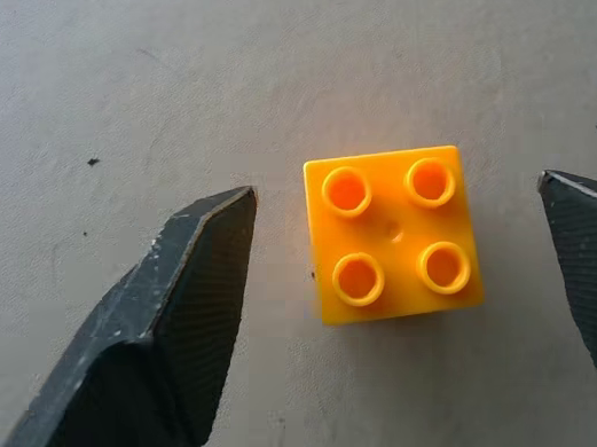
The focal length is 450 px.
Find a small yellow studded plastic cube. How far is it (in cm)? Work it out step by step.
Pixel: (391, 230)
Endpoints: (380, 152), (401, 316)
Size in pixels = sqrt((401 - 380)**2 + (316 - 152)**2) = 165 px
Real size ~ 3.3 cm
Distance from the camera = focal length * real size / size in pixels = 450 * 3.3 / 165 = 9.0 cm
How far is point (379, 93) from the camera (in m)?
0.133
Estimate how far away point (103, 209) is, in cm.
12.0
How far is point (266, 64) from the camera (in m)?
0.134
